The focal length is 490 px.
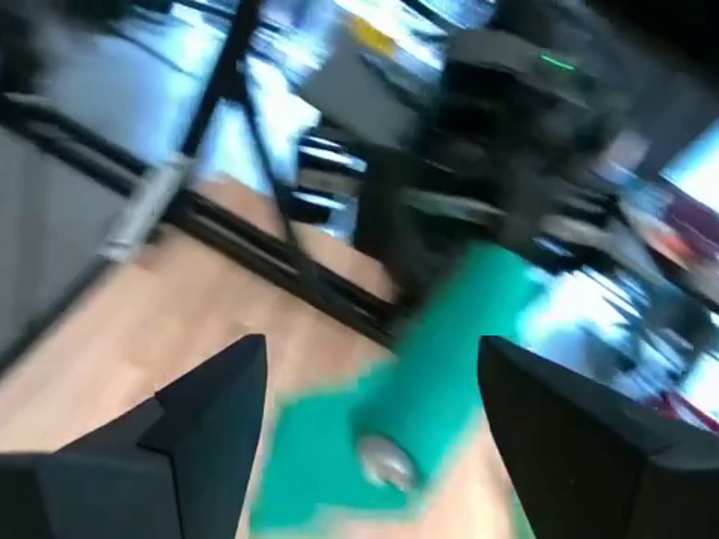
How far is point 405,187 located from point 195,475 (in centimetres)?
18.7

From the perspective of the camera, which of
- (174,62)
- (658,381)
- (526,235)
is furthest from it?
(658,381)

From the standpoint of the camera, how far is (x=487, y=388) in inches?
4.05

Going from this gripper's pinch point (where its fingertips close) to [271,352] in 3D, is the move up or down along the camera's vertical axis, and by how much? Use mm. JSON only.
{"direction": "down", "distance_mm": 83}

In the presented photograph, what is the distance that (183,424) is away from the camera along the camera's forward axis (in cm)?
6.4

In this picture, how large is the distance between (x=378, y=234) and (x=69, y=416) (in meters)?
0.350

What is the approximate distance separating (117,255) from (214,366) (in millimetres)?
538

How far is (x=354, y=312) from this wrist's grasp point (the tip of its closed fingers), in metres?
0.593

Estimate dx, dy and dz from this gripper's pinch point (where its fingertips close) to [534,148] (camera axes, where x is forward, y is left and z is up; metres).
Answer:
(0.127, -0.079, 0.076)

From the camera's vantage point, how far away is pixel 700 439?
6.4cm

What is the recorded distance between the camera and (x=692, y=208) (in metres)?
2.130

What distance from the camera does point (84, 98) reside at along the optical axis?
194.3 centimetres

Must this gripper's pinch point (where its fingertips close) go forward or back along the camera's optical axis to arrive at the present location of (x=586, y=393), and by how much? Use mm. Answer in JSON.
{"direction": "back", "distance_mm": 31}

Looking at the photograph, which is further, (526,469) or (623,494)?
(526,469)

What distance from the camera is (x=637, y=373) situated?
295.2 cm

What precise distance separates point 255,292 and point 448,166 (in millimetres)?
450

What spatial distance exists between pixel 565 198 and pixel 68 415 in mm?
429

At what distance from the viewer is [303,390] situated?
575 mm

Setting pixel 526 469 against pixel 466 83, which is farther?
pixel 466 83

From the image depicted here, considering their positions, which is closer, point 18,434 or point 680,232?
point 18,434

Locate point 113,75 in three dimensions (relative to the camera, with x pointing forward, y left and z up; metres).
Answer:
(2.162, 1.140, 0.897)

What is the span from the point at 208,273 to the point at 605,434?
1.974ft

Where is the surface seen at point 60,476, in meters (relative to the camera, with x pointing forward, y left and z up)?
(0.037, 0.024, -0.017)

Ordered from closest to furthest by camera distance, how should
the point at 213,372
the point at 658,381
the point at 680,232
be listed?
1. the point at 213,372
2. the point at 680,232
3. the point at 658,381

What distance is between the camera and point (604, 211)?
25.5 centimetres

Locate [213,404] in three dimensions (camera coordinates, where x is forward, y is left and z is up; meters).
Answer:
(0.070, 0.022, -0.020)

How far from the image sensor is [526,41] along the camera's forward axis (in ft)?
0.772
